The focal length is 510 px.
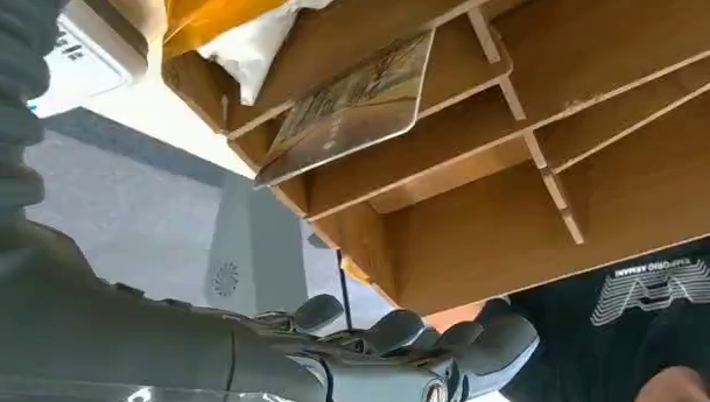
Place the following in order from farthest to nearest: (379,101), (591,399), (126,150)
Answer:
(126,150)
(591,399)
(379,101)

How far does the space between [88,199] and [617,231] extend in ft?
6.501

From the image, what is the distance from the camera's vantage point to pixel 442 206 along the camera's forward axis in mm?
268

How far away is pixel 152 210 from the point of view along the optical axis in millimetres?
2029

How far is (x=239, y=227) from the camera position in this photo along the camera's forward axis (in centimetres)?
135.3

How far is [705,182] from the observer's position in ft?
0.683

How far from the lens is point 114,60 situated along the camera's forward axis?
0.219 meters

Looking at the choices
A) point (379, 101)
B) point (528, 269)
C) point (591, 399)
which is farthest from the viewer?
point (591, 399)

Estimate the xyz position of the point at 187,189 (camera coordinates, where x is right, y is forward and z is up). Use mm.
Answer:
(-626, 1926, 43)

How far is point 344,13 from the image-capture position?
174 millimetres

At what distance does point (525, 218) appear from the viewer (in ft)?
0.797

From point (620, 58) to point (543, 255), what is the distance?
0.325 feet

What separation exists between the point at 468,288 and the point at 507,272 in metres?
0.021

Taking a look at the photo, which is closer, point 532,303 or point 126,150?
point 532,303

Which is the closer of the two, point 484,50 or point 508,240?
point 484,50

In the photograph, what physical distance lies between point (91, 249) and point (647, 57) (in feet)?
8.015

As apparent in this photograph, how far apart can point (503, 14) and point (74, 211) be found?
205.6 cm

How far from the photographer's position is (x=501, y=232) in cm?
24.6

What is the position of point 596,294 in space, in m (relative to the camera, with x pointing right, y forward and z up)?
(0.378, 0.764, -0.146)

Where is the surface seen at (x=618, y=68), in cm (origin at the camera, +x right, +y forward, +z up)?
(8.9, 16.7, 4.5)

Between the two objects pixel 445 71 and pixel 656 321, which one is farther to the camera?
pixel 656 321

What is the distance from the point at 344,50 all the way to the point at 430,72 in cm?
3.1

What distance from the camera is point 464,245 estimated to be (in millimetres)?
254
